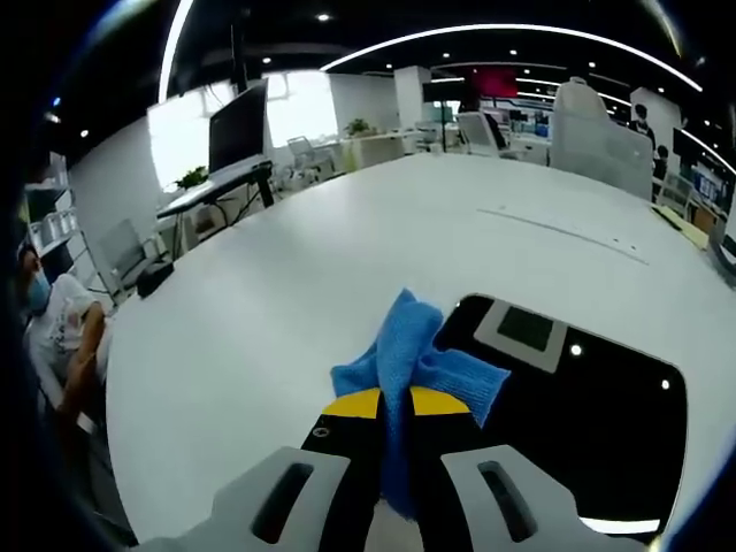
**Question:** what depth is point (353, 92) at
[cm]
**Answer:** 434.7 cm

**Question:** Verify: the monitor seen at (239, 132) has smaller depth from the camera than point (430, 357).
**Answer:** no

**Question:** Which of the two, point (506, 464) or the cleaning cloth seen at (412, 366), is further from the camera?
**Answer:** the cleaning cloth seen at (412, 366)

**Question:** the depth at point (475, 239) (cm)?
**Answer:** 27.0 cm

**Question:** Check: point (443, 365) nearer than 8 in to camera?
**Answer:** yes

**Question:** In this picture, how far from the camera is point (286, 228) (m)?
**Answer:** 0.381 m

